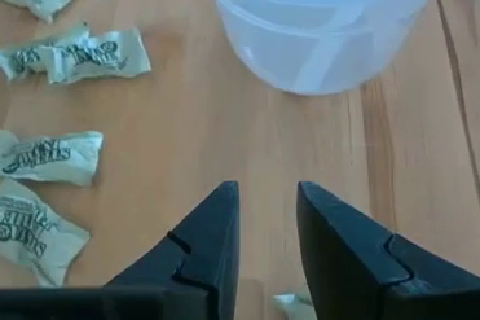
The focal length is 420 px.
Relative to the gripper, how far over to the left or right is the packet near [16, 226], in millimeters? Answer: 105 mm left
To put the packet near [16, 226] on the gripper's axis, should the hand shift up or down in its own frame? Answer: down
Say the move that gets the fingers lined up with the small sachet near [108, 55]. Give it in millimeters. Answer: 77 mm left; 17 mm up
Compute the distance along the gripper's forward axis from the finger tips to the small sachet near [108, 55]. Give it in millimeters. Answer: 122 mm
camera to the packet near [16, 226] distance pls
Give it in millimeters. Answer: 180 mm
